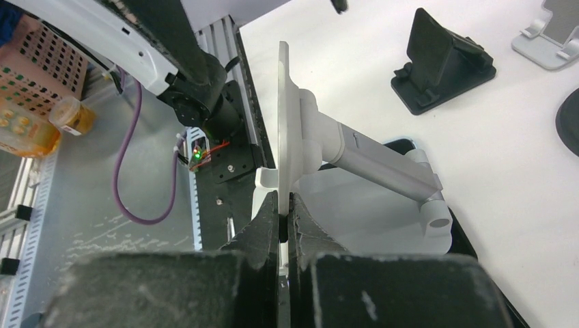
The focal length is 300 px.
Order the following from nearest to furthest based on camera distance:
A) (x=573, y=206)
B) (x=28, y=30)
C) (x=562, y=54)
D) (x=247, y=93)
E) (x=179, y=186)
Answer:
(x=573, y=206)
(x=562, y=54)
(x=179, y=186)
(x=247, y=93)
(x=28, y=30)

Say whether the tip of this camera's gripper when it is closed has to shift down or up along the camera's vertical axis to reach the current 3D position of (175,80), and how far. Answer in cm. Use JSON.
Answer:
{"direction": "up", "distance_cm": 11.8}

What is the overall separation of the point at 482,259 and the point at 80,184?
0.673m

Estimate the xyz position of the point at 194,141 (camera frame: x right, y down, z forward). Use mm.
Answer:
(-164, -41, 516)

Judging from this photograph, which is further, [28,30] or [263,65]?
[28,30]

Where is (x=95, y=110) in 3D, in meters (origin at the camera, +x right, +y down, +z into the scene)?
(-0.445, -0.126, 0.676)

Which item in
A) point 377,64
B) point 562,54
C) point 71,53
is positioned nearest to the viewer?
point 562,54

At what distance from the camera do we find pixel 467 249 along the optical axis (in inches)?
11.77

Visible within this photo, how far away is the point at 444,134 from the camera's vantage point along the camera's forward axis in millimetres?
366

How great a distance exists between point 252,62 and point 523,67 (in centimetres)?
41.4

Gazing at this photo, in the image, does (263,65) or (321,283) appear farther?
(263,65)

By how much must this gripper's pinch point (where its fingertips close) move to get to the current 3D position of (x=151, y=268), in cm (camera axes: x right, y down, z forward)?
(-1.4, -0.5, -11.6)

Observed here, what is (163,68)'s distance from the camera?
34.5cm

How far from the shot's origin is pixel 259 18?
0.609 m

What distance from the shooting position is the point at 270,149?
0.451 metres

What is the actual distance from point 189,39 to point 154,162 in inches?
16.84

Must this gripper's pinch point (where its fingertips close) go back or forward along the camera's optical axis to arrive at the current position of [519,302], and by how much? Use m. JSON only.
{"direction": "forward", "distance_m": 0.122}

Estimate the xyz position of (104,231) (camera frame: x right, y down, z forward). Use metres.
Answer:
(-0.312, 0.113, 0.498)

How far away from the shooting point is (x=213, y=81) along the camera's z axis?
1.271ft

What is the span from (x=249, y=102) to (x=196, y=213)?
20.7cm

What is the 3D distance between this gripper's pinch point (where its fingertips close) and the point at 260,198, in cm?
4.3

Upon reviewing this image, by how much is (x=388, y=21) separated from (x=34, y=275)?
74.3 cm

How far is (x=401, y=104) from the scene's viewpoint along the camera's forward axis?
405 millimetres

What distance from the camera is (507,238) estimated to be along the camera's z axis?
296mm

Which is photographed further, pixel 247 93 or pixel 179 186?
pixel 247 93

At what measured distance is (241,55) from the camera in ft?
1.940
